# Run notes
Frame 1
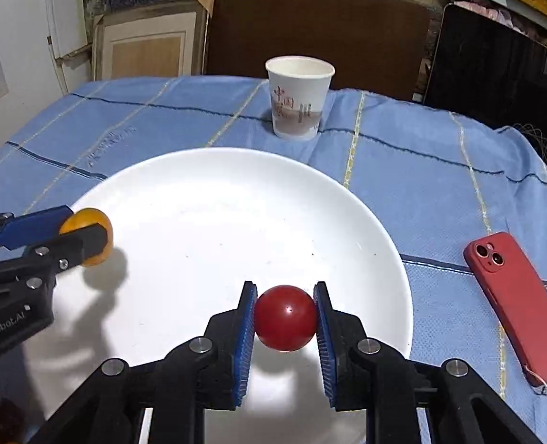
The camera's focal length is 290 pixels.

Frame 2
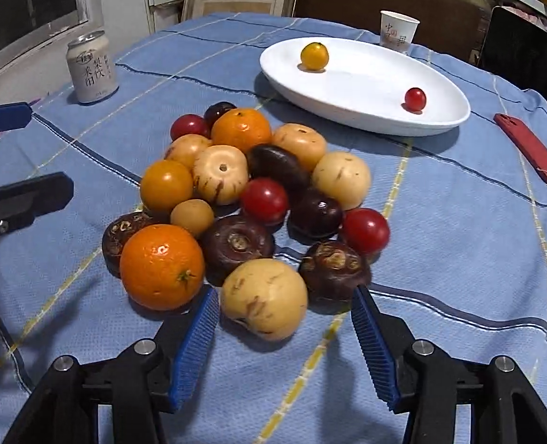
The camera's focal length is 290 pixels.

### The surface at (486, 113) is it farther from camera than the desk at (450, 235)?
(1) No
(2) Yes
2

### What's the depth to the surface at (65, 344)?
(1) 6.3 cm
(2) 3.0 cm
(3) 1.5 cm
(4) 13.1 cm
4

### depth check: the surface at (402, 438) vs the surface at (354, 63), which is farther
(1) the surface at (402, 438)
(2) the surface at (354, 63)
2

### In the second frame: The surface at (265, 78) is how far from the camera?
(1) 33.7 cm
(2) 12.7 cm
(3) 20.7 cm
1

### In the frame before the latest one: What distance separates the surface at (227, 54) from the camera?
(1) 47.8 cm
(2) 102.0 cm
2

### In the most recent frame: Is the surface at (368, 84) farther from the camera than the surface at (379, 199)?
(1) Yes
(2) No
1

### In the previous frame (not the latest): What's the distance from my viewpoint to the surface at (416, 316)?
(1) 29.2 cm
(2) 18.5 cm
2

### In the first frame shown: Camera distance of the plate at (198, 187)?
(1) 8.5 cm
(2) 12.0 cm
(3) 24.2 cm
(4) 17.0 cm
3

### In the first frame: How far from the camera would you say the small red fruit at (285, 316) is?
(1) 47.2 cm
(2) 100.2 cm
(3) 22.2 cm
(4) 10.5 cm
4

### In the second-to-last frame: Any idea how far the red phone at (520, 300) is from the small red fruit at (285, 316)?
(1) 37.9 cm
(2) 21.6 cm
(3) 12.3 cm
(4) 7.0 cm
2

